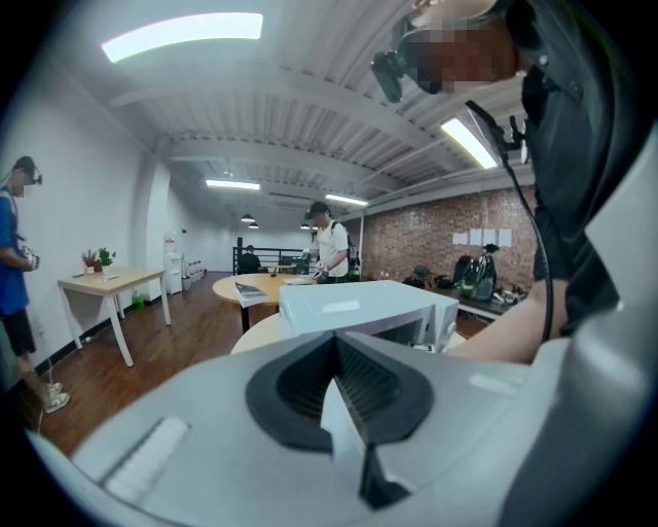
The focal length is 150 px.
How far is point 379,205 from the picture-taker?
14.425ft

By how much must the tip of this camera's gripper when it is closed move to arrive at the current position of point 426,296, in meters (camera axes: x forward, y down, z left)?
(0.268, 0.057, -0.264)

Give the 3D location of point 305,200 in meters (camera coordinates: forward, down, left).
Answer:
(4.623, -1.777, 0.673)

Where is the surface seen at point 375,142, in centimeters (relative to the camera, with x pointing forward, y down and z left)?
(210.7, -185.9, -78.2)

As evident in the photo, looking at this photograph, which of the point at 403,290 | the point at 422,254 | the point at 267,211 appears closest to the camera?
the point at 403,290

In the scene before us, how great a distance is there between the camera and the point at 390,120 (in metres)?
1.38

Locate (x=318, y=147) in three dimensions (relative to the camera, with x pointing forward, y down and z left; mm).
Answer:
(2385, -1927, 163)

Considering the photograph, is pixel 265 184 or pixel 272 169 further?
pixel 265 184

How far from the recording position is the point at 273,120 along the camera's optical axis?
1.69m

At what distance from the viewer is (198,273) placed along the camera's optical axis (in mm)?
3552

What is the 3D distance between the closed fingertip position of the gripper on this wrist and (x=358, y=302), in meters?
0.25

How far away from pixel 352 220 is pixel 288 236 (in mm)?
2272

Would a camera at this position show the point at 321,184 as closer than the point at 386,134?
No

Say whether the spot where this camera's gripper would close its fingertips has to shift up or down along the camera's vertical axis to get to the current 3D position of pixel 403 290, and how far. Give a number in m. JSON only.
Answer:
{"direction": "down", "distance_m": 0.048}

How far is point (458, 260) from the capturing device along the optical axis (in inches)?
91.99

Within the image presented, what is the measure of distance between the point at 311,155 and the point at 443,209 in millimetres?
2827

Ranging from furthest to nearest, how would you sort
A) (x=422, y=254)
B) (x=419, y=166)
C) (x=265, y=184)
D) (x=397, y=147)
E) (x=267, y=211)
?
(x=267, y=211) > (x=265, y=184) > (x=422, y=254) > (x=419, y=166) > (x=397, y=147)

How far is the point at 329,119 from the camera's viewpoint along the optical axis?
1698mm

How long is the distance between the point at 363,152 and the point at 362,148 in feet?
0.43

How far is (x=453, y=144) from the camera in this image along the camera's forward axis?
1.69 m

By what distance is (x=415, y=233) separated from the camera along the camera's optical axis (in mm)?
3327

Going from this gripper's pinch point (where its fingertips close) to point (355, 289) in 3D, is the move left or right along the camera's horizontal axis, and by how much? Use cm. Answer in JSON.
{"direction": "right", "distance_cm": 7.3}

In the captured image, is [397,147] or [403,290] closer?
[403,290]

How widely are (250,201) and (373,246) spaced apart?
4.11m

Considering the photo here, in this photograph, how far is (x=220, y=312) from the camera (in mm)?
2045

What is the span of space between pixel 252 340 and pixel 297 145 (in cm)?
290.2

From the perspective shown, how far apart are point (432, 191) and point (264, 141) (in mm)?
3453
